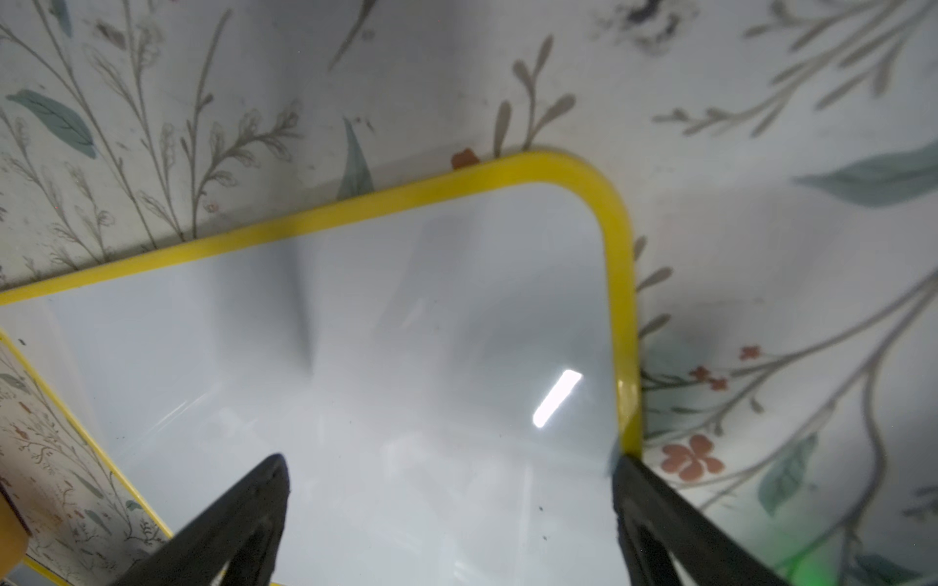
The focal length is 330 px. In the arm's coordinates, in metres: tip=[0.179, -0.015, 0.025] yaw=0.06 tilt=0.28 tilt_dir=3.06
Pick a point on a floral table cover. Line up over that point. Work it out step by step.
Floral table cover: at (761, 152)
Going straight down, the gripper lands at: (472, 421)
Error right in the image ~ 0.055 m
Error up in the image ~ 0.082 m
Image right, in the arm's axes = (cos(yaw), sin(yaw)) = (cos(0.06), sin(0.06)) = (0.998, 0.060)
Image up, in the arm's axes = (-sin(yaw), cos(yaw)) = (-0.060, 0.998)
Move = error right * image right + error up * image up = 0.055 * (0.998, 0.060) + 0.082 * (-0.060, 0.998) = (0.050, 0.085) m
New position = tip + move = (0.179, -0.015) + (0.050, 0.085) = (0.229, 0.070) m
Distance to move = sqrt(0.050**2 + 0.085**2) = 0.099 m
Lined up before the move (within 0.02 m)? 0.099 >= 0.02, so no
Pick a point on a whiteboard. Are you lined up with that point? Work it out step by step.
Whiteboard: at (406, 314)
Going straight down, the gripper lands at: (472, 421)
Error right in the image ~ -0.022 m
Error up in the image ~ 0.036 m
Image right, in the arm's axes = (cos(yaw), sin(yaw)) = (cos(0.06), sin(0.06)) = (0.998, 0.060)
Image up, in the arm's axes = (-sin(yaw), cos(yaw)) = (-0.060, 0.998)
Move = error right * image right + error up * image up = -0.022 * (0.998, 0.060) + 0.036 * (-0.060, 0.998) = (-0.024, 0.035) m
New position = tip + move = (0.179, -0.015) + (-0.024, 0.035) = (0.155, 0.020) m
Distance to move = sqrt((-0.024)**2 + 0.035**2) = 0.042 m
Lined up (within 0.02 m)? 0.042 >= 0.02, so no
